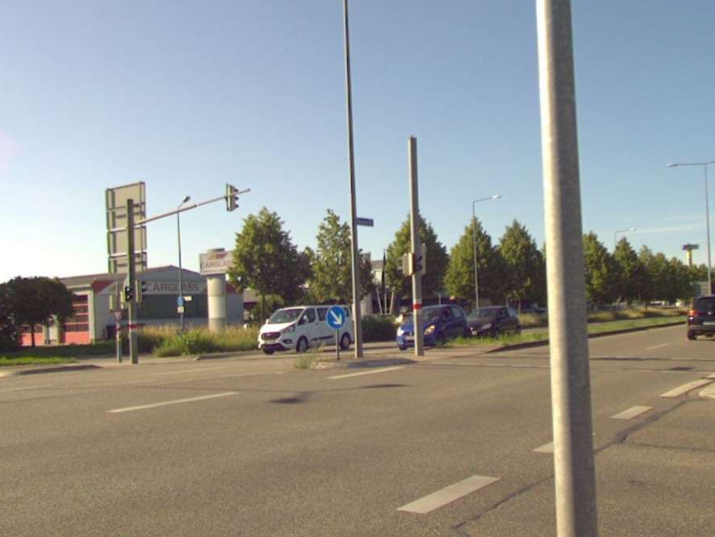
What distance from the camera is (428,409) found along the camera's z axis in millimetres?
12125

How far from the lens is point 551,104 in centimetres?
363

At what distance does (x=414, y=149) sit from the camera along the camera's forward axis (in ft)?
77.6

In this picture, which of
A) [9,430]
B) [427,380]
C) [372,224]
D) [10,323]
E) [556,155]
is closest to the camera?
[556,155]

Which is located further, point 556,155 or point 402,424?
point 402,424

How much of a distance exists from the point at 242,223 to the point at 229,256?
309 cm

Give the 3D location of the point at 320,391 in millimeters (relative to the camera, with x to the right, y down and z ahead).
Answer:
(-725, 2280, 15098)

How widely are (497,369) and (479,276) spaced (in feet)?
187

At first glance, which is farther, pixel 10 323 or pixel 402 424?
pixel 10 323

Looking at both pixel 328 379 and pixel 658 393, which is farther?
pixel 328 379

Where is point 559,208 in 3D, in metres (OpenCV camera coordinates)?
(0.88, -0.25, 3.56)

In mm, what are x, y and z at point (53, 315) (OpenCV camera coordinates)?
(-18417, 2737, 46842)

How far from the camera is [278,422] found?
11.1 m

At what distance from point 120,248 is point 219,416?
68.8 feet

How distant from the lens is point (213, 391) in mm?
15284

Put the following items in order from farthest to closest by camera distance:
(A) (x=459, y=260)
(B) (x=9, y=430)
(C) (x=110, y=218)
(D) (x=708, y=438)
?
(A) (x=459, y=260)
(C) (x=110, y=218)
(B) (x=9, y=430)
(D) (x=708, y=438)

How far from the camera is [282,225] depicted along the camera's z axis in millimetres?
51247

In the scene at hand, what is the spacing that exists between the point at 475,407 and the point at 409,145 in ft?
41.2

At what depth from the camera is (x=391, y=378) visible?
17.6m

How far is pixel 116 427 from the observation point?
10.7 metres

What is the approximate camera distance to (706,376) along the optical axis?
1730cm

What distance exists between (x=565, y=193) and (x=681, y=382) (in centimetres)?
1376

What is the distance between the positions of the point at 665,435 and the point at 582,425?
1193 millimetres
